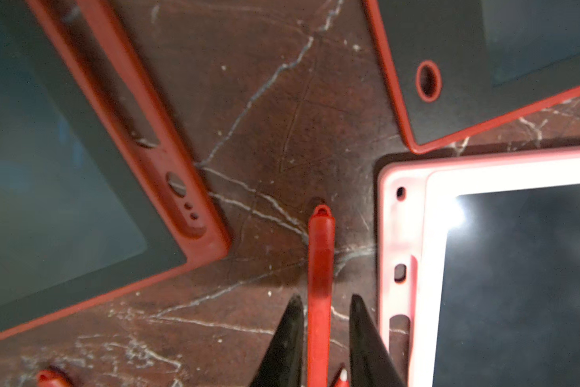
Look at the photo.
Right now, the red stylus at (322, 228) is 0.028 meters from the gripper tips.
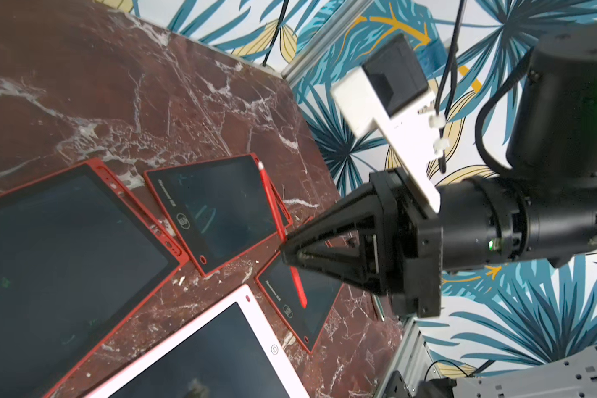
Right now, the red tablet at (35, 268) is 0.275 meters from the gripper tips.
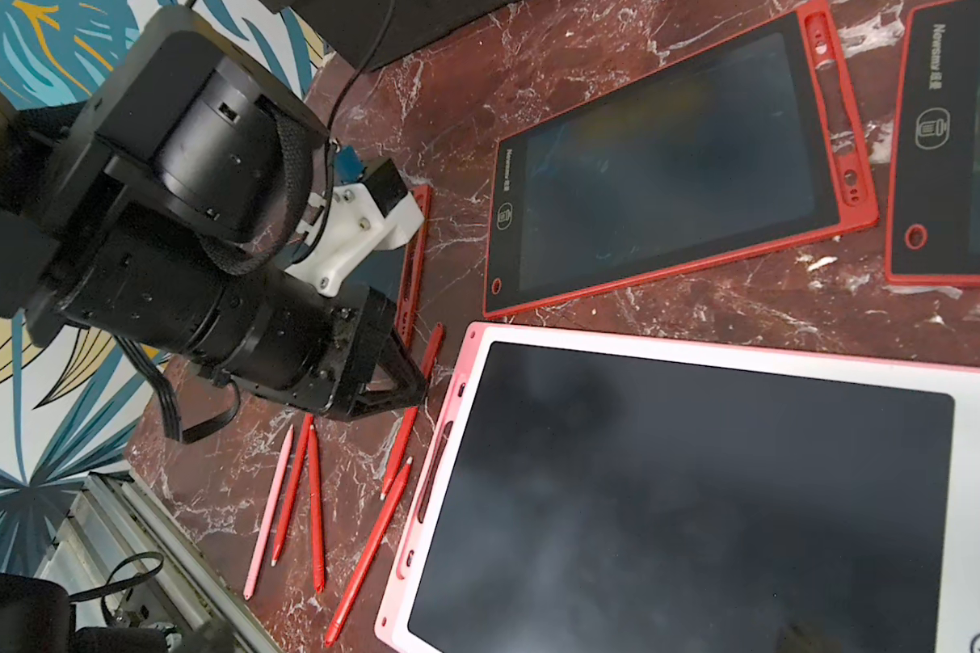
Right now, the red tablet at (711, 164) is 0.284 meters from the gripper tips.
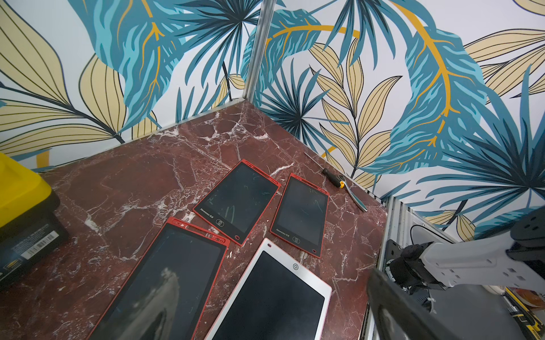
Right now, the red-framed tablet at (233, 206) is 0.411 meters from the gripper tips.
